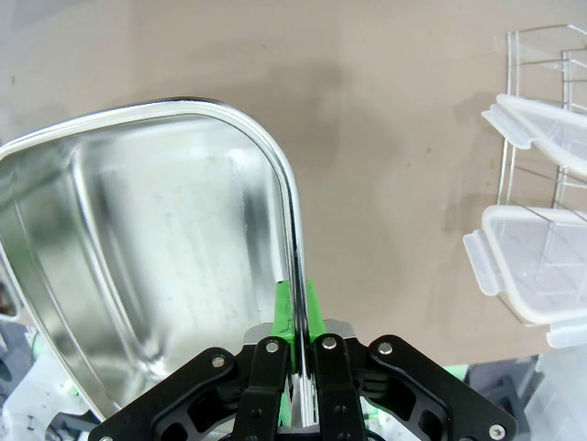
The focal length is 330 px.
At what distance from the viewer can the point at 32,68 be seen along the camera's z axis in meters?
0.299

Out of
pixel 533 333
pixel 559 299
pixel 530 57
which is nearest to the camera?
pixel 559 299

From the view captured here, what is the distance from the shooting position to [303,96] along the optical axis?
30.9 cm

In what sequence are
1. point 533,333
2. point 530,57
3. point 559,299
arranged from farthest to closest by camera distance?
point 533,333
point 530,57
point 559,299

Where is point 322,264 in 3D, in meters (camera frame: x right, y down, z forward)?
(0.032, 0.041, 0.370)

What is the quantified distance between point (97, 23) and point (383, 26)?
1.031 feet

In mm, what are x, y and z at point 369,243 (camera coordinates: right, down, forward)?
(82, 18, 359)

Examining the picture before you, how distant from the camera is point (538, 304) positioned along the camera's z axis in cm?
21.8

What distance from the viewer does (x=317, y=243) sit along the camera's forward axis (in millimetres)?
362

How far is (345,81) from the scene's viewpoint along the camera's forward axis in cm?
30.2

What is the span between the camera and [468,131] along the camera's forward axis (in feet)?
1.017

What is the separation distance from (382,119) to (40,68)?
0.419 meters

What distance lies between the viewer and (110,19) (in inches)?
11.10

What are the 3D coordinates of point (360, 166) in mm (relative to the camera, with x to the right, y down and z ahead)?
(68, -61, 331)

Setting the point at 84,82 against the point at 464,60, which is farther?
the point at 84,82

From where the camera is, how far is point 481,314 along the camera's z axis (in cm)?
38.6

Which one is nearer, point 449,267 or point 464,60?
point 464,60

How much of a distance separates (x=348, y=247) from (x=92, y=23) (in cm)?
39.7

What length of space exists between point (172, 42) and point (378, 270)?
0.335 m

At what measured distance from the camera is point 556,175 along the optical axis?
1.036ft

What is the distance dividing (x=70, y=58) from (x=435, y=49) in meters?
0.409

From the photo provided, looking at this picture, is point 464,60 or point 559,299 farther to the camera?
point 464,60

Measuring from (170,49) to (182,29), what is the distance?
0.024m
